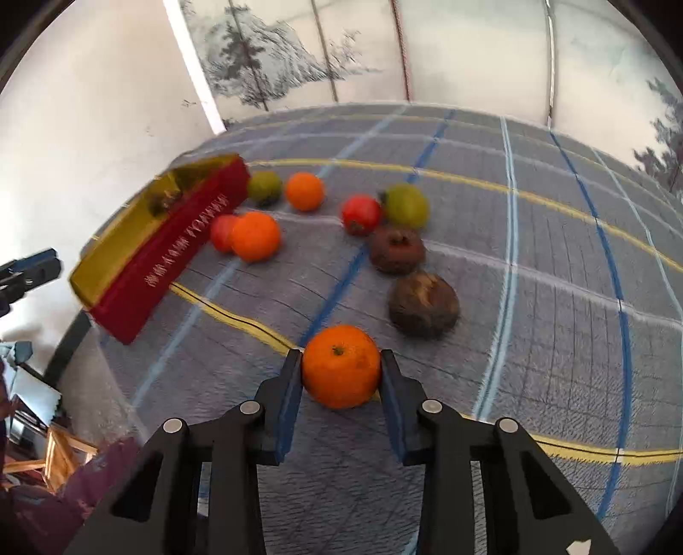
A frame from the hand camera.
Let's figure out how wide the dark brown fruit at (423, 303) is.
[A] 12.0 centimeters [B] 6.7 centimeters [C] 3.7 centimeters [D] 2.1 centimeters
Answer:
[C] 3.7 centimeters
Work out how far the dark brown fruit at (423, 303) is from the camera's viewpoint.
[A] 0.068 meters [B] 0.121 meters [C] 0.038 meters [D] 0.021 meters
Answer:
[B] 0.121 meters
